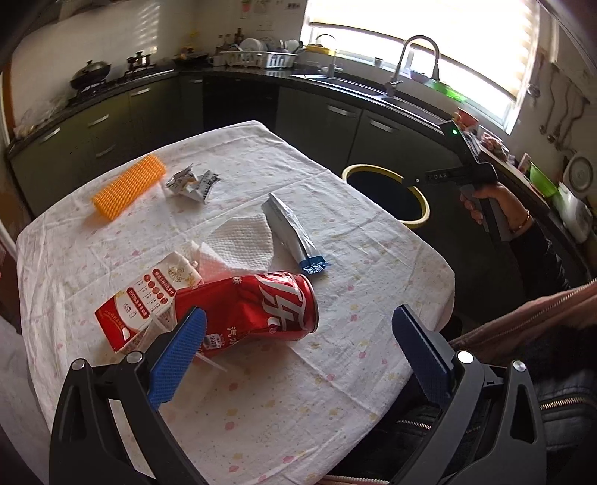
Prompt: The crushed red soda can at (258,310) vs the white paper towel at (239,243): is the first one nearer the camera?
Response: yes

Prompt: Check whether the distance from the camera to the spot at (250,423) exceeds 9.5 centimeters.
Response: yes

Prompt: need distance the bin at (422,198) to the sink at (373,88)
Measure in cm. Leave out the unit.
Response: 95

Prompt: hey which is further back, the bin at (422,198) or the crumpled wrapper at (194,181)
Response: bin

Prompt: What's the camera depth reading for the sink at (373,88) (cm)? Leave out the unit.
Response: 104

